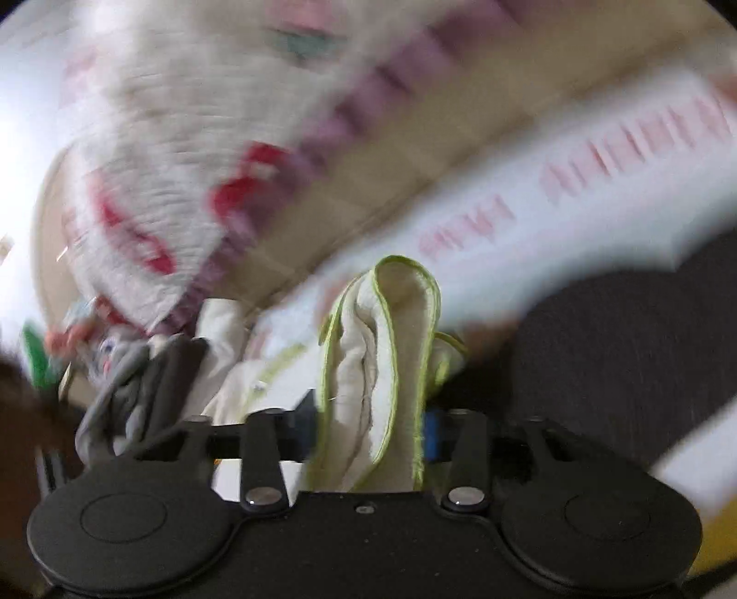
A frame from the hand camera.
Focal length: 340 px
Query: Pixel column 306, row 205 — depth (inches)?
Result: Approximately 16 in.
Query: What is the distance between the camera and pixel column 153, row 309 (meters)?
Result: The depth is 0.73 m.
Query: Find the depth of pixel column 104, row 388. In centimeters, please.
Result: Approximately 42 cm.
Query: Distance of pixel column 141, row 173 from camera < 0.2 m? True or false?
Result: false
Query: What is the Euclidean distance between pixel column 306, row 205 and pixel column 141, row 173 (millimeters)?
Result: Roughly 270 mm.
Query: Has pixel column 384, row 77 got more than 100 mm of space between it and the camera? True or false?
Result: true
